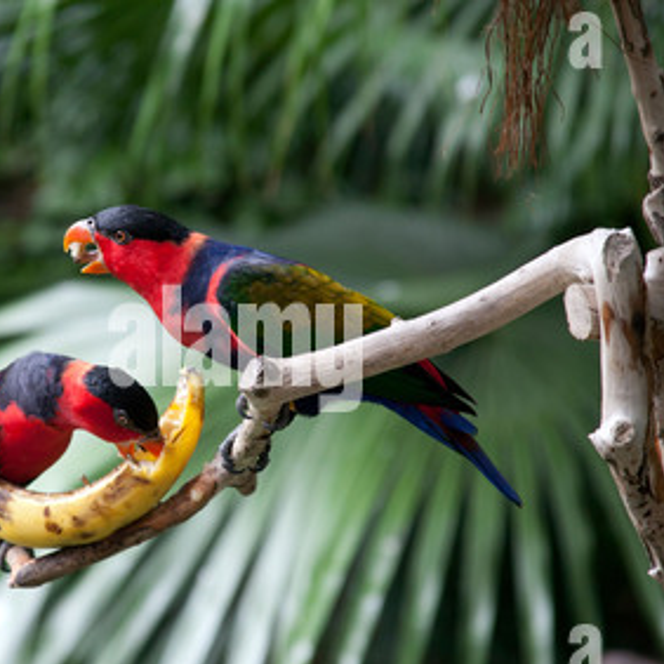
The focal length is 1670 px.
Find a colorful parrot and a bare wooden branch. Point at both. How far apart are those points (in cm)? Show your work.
Colorful parrot: at (262, 281), depth ~ 97.6 cm
Bare wooden branch: at (316, 366), depth ~ 94.0 cm
Offset in the image plane ~ 5.8 cm
Depth offset = 97.6 - 94.0 = 3.6 cm
Total distance = sqrt(offset in the image plane**2 + depth offset**2) = sqrt(5.8**2 + 3.6**2) = 6.8 cm
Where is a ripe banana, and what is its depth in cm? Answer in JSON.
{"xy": [97, 495], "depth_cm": 97.2}
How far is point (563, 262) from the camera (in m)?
0.994
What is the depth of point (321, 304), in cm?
99.5
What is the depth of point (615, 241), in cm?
98.4
